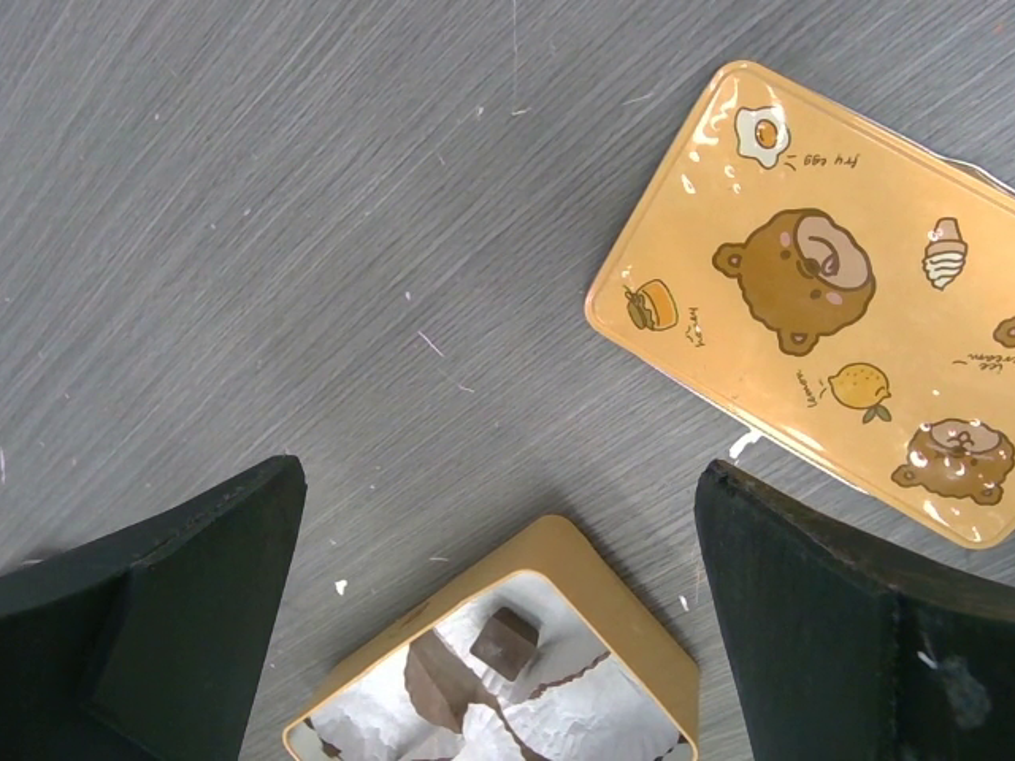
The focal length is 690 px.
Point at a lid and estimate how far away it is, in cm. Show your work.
Position in the image: (873, 302)
Opposite edges: (809, 459), (976, 169)
Size in pixels = √((976 − 809)² + (459 − 169)²) = 335 px
Real size ≈ 12.0 cm
Depth = focal length × real size / size in pixels = 690 × 12.0 / 335 = 24.7 cm
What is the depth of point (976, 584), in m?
0.081
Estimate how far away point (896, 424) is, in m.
0.264
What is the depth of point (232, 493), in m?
0.119
